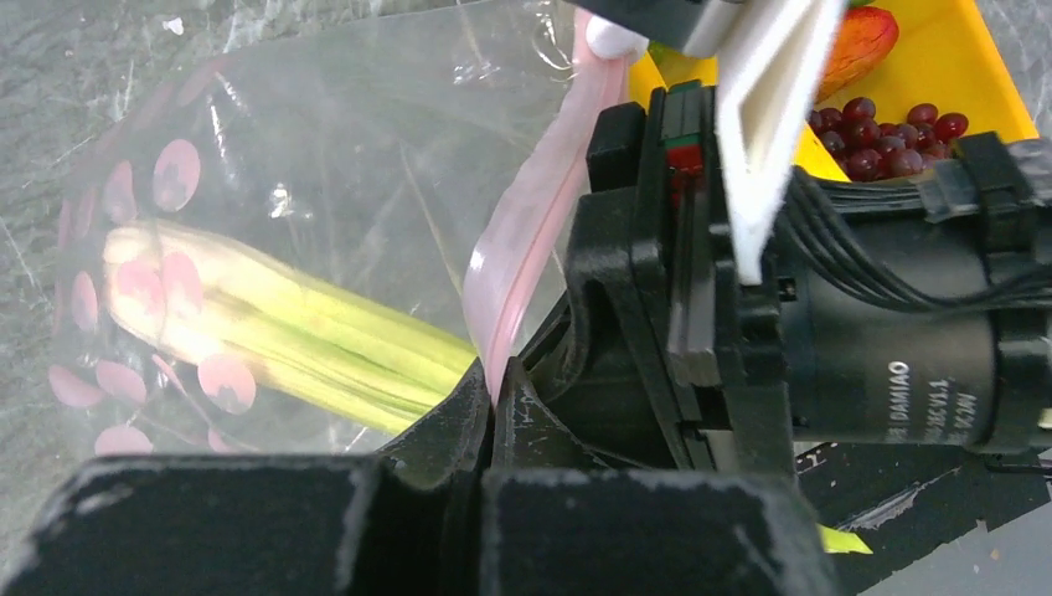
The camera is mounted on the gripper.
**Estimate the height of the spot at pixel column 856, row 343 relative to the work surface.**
28 cm

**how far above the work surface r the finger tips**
22 cm

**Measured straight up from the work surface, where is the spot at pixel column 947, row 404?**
28 cm

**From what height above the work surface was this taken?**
37 cm

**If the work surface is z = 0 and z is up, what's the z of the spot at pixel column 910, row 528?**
0 cm

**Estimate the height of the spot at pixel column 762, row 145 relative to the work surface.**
30 cm

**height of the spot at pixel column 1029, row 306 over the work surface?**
29 cm

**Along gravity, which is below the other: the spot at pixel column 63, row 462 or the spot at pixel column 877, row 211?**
the spot at pixel column 63, row 462

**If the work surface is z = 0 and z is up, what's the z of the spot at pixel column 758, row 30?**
30 cm

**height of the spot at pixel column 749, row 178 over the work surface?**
30 cm

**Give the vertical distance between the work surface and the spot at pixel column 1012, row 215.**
29 cm

